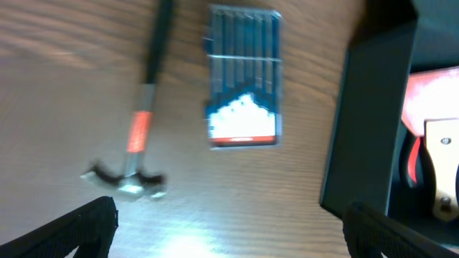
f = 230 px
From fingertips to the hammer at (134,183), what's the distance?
Close to 13.7 centimeters.
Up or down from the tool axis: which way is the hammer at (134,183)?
You'd move down.
